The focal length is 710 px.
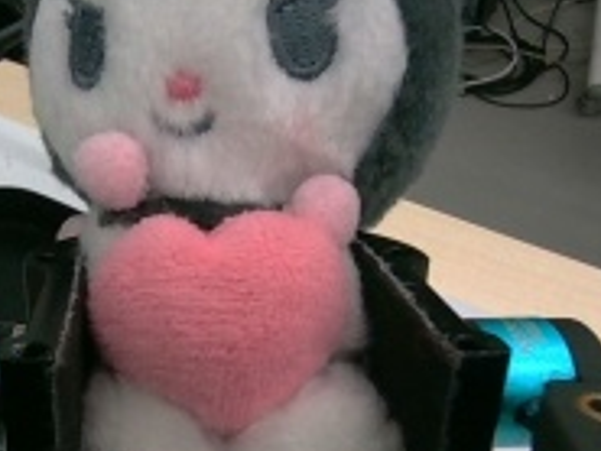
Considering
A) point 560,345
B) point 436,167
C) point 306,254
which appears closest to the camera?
point 306,254

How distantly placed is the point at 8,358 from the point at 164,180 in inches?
0.95

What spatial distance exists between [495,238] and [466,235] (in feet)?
0.047

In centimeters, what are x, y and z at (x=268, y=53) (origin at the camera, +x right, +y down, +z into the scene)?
(-0.3, -1.7, 7.0)

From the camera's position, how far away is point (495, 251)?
0.397 meters

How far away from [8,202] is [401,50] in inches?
13.09

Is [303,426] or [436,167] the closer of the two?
[303,426]

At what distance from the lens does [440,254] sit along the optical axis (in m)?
0.395

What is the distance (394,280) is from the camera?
0.299 feet

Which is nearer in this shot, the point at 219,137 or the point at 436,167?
the point at 219,137

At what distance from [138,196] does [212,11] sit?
0.064 feet

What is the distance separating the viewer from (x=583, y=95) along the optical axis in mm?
1480

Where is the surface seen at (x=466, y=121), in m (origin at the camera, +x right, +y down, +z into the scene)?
(0.311, -0.201, 1.495)

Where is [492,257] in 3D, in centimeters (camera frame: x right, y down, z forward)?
(9.6, 1.8, 39.4)

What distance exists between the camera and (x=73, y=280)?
0.261 feet

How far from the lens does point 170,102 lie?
70mm

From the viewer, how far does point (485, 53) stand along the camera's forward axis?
64.33 inches

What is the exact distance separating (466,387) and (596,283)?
1.086 ft

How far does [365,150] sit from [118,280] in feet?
0.096

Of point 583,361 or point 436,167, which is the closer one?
point 583,361

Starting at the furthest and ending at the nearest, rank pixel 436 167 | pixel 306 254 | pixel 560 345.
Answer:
pixel 436 167, pixel 560 345, pixel 306 254

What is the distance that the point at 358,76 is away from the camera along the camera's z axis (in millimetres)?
73

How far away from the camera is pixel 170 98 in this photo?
2.75 inches
